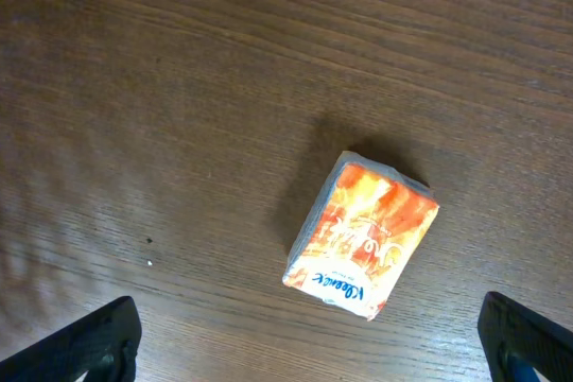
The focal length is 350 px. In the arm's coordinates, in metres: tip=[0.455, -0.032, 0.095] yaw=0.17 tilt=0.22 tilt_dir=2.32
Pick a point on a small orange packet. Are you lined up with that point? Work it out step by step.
Small orange packet: at (372, 212)
Going straight down, the gripper lands at: (329, 219)
Error right in the picture ≈ 0.020 m
Error up in the picture ≈ 0.004 m
Picture right, in the arm's axes = (cos(yaw), sin(yaw)) = (cos(0.17), sin(0.17)) = (0.986, 0.169)
Picture up, in the arm's axes = (-sin(yaw), cos(yaw)) = (-0.169, 0.986)
Move = error right × picture right + error up × picture up = 0.020 × (0.986, 0.169) + 0.004 × (-0.169, 0.986) = (0.019, 0.007) m
Goal = tip + move = (0.455, -0.032) + (0.019, 0.007) = (0.474, -0.025) m
Length of the move = √(0.019² + 0.007²) = 0.02025 m
Lined up (within 0.02 m)? 0.02025 ≥ 0.02, so no
